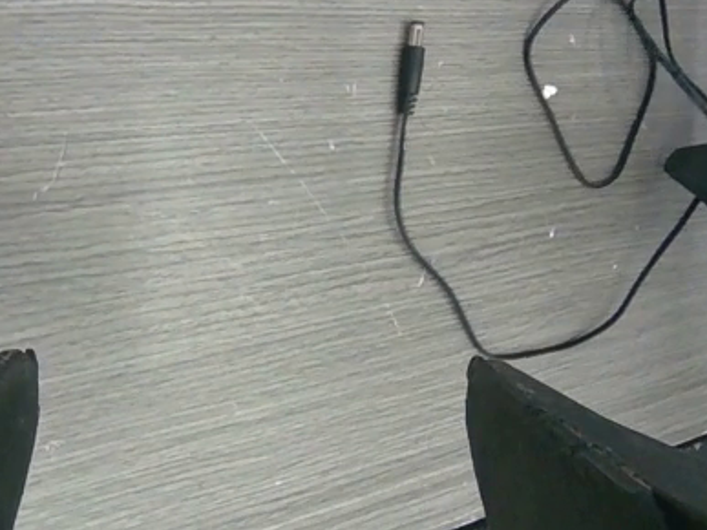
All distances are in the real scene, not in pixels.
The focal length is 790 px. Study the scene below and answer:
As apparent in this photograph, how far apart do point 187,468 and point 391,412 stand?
0.092 meters

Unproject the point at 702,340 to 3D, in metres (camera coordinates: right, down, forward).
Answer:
(0.188, 0.042, 0.452)

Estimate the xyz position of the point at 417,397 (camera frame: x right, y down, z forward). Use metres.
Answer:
(0.026, 0.056, 0.338)

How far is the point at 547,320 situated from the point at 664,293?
8.7cm

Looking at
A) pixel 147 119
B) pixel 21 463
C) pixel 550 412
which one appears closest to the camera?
pixel 550 412

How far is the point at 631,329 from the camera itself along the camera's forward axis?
1.362 ft

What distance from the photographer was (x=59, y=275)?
0.798 feet

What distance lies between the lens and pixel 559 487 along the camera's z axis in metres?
0.105

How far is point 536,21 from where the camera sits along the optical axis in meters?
0.349

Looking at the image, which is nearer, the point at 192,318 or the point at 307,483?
the point at 192,318

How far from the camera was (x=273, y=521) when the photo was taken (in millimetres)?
303

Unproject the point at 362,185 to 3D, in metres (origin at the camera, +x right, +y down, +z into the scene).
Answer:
(0.003, -0.031, 0.307)

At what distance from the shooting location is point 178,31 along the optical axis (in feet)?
0.840

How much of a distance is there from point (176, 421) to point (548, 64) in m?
0.221

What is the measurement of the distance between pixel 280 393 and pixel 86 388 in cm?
7.5

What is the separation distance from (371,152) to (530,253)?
100 millimetres

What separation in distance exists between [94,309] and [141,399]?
1.44 inches

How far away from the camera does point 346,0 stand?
29.2 cm

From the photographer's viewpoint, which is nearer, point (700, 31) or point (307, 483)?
point (307, 483)

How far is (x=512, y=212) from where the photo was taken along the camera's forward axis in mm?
356

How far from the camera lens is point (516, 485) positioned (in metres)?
0.122

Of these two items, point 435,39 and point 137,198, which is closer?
point 137,198

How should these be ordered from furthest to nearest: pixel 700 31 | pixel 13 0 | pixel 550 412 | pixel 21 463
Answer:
pixel 700 31, pixel 13 0, pixel 21 463, pixel 550 412
